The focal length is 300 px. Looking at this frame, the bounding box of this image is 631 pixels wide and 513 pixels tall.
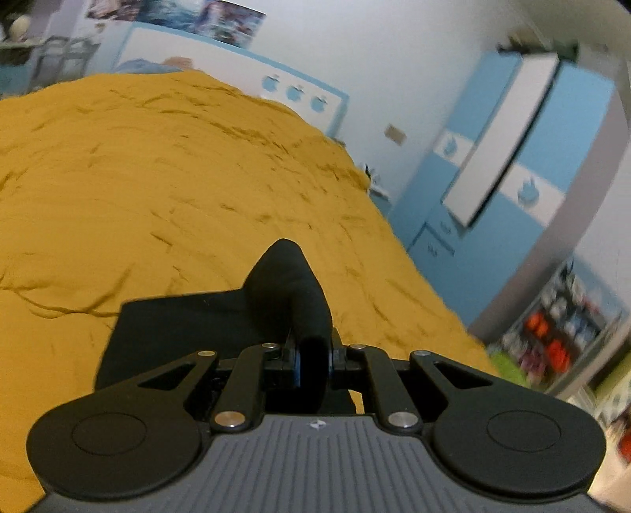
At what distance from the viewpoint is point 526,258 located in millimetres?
1333

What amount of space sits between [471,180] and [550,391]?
4.734 ft

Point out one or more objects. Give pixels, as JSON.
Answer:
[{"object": "pants", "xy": [292, 292]}]

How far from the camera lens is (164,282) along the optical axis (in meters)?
0.354

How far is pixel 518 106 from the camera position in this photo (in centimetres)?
140.3

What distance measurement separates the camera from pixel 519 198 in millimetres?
1386

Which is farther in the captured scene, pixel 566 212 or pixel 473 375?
pixel 566 212

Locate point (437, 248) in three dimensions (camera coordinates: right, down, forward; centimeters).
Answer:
(83.3, -12.8, 195.6)

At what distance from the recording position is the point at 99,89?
2.461 ft

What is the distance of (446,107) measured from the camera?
2.010 m

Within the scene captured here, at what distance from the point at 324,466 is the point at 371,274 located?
2.047 feet

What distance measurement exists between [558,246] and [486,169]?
0.685 meters

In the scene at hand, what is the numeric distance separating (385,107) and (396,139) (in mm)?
276

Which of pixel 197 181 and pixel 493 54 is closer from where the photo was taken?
pixel 197 181

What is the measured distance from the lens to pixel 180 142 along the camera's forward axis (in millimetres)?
825

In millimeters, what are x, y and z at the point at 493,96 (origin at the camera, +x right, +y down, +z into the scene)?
(1296, -1250, 1630)

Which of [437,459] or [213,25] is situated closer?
[437,459]

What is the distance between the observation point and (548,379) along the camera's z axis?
1.238m
